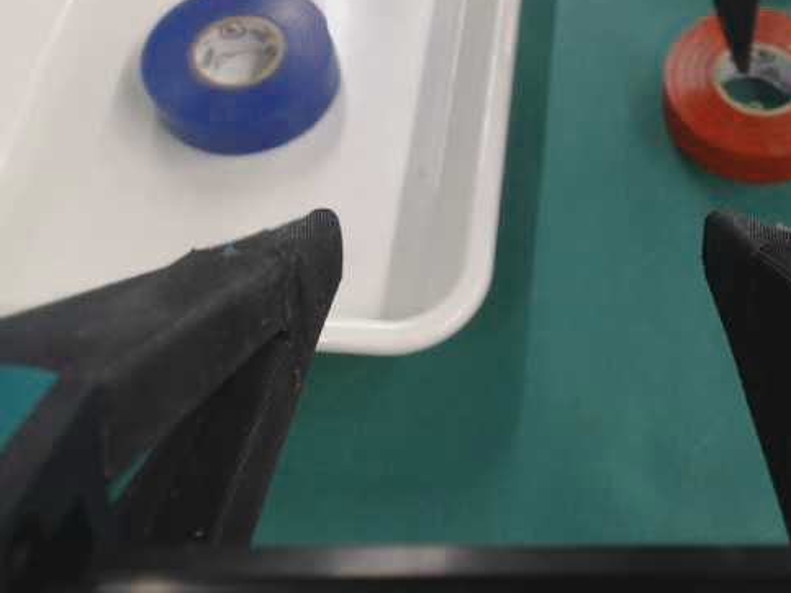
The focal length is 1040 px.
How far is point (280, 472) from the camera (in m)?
0.341
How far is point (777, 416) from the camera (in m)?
0.134
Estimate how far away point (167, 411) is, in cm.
10.6
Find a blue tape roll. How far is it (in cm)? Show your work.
Position in the image: (238, 61)
Opposite edges: (151, 96), (331, 40)
Apparent span = √((331 − 151)² + (96 − 40)²) = 189 px
True span ≈ 7.2 cm
Depth = focal length × true span / apparent span = 1040 × 7.2 / 189 = 39.6 cm
